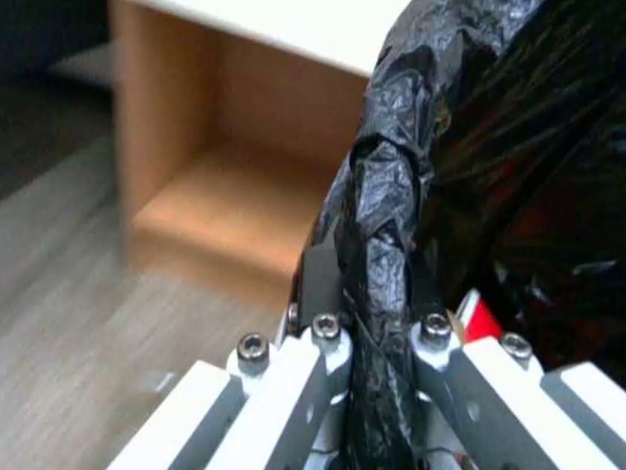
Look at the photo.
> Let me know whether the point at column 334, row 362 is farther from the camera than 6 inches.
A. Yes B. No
B.
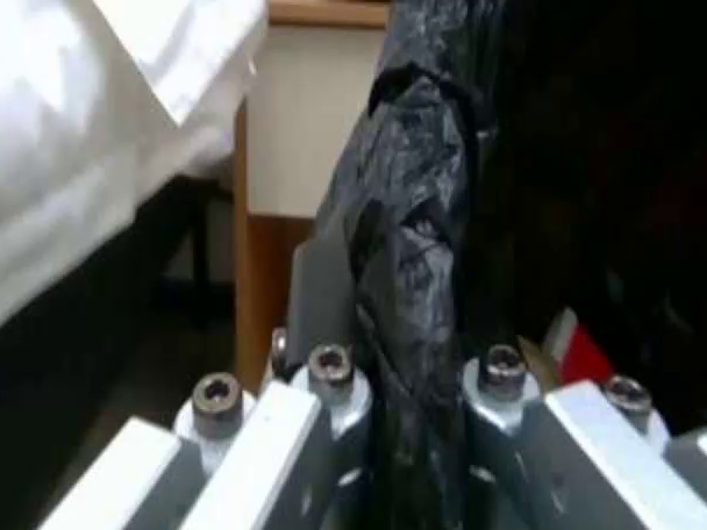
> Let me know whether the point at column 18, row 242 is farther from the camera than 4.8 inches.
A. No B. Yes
B.
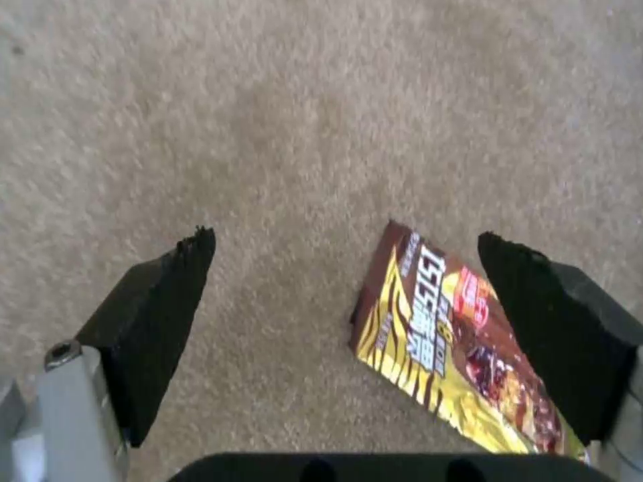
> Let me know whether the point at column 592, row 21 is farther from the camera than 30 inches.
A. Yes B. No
B.
